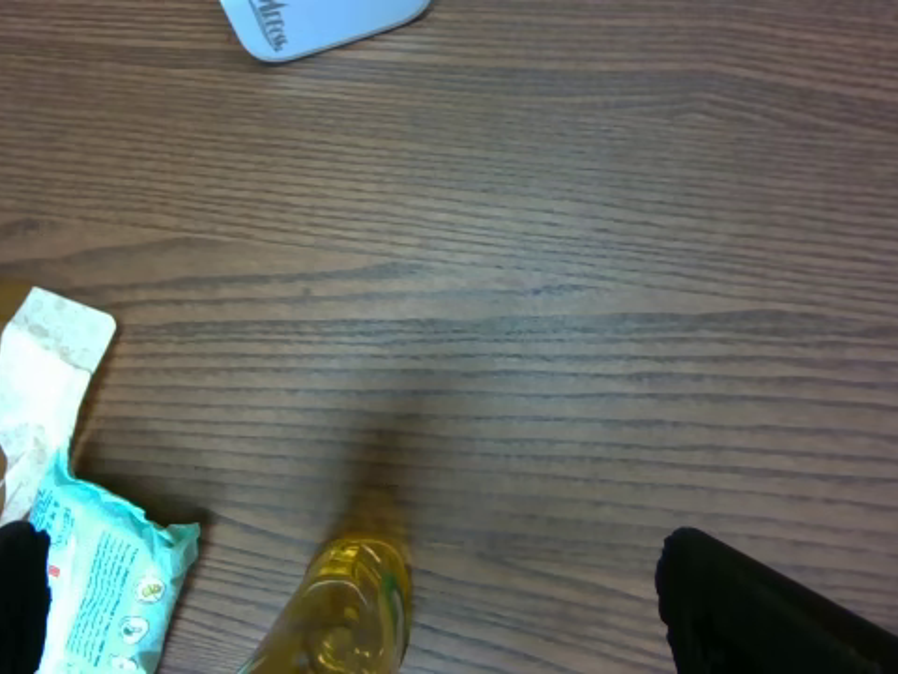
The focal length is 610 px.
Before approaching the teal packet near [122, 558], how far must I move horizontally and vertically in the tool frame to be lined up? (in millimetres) 98 millimetres left, then 109 millimetres down
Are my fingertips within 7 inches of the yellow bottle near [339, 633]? yes
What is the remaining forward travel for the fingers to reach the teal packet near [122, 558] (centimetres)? ~10.8 centimetres
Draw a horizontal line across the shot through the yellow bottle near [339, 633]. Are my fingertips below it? no
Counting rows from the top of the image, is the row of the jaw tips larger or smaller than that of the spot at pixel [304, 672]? smaller
